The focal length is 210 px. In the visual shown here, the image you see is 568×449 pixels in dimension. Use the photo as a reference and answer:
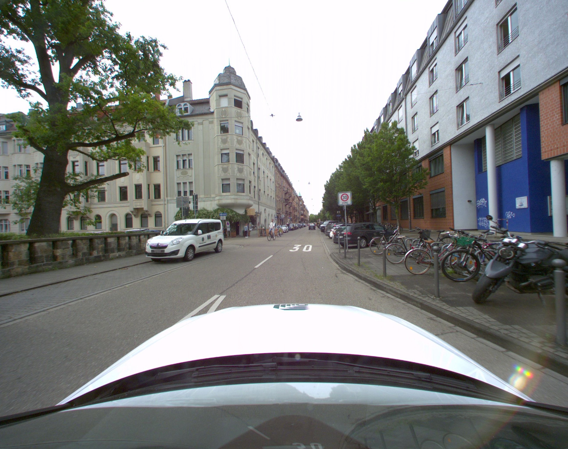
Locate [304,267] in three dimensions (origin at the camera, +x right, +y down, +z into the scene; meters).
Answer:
(0.57, 1.54, 7.46)

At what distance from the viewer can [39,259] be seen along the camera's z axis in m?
7.03

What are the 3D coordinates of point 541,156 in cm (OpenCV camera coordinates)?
(1219, -314, 1020)

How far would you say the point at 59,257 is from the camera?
762cm

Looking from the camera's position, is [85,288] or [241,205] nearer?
[85,288]

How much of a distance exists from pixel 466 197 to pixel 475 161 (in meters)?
2.78

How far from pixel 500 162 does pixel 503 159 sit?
0.29 meters

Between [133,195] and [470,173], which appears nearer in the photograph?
[470,173]

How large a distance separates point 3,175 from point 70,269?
41599mm

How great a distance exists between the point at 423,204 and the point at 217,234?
20.6 m

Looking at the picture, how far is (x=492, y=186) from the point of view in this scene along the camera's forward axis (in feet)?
44.1

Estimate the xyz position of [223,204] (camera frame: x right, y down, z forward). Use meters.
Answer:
(-7.91, -2.28, 26.15)

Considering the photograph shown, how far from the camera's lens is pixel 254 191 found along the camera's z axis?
33.6 metres

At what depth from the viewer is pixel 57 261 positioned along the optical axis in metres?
7.62

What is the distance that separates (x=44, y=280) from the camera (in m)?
6.16

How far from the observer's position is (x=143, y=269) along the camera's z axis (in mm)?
7721

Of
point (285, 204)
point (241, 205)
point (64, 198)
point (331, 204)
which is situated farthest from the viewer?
point (285, 204)

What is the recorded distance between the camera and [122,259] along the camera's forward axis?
9.98m

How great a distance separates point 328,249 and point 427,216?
14206 millimetres

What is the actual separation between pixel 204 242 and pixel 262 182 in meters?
29.0

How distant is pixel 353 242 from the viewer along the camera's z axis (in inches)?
474

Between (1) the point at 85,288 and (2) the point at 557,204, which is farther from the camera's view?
(2) the point at 557,204

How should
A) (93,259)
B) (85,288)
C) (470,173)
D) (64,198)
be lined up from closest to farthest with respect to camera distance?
(85,288), (93,259), (64,198), (470,173)
